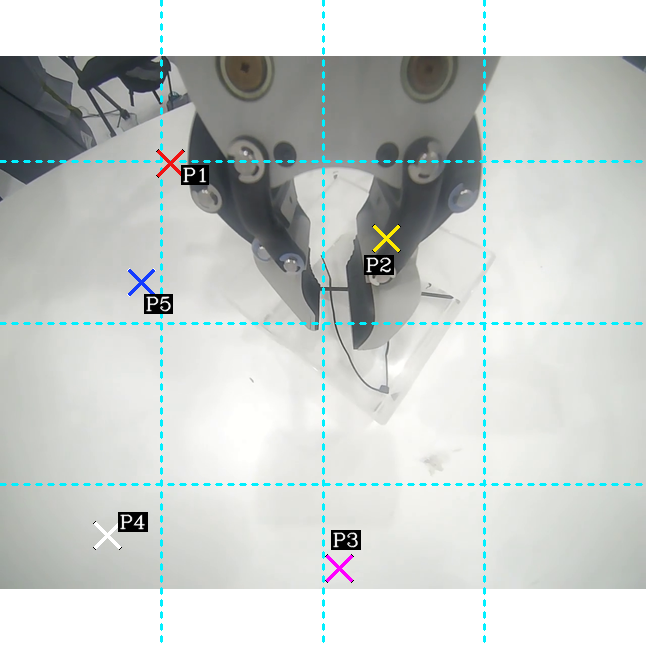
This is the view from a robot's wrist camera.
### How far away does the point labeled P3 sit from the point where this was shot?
The depth is 11 cm.

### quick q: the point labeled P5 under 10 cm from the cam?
No

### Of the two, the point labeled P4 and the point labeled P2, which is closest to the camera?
The nearer one is the point labeled P2.

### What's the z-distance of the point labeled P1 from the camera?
22 cm, roughly.

